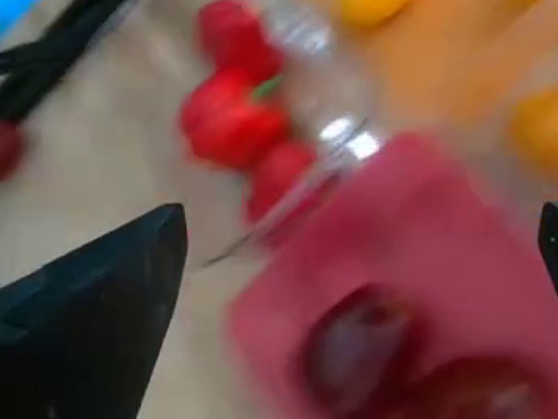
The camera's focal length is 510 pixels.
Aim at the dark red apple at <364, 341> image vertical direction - Down.
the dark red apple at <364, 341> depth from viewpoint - 295mm.
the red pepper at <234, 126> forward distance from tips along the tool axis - 273mm.
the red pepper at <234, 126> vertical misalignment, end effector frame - Down by 74mm.
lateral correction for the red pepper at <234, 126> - Left by 82mm.
